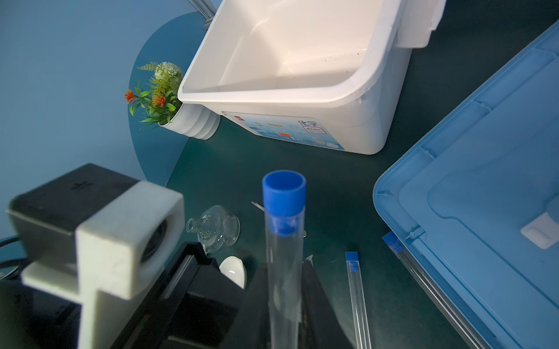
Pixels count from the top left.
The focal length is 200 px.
In the camera on the hand, the blue lid @ x=278, y=200 is how much up or down from the gripper center line, in inches? Round it.
Answer: Up 2 in.
Does the robot need to move its hand up or down, as its camera sees things, to point at the blue-capped test tube @ x=280, y=224?
Answer: Up.
